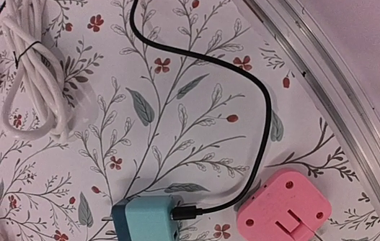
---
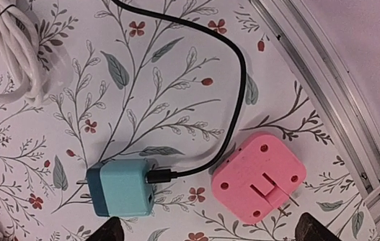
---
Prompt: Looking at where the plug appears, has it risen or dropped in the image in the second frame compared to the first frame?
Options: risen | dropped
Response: risen

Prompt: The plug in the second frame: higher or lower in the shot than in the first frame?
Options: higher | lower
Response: higher

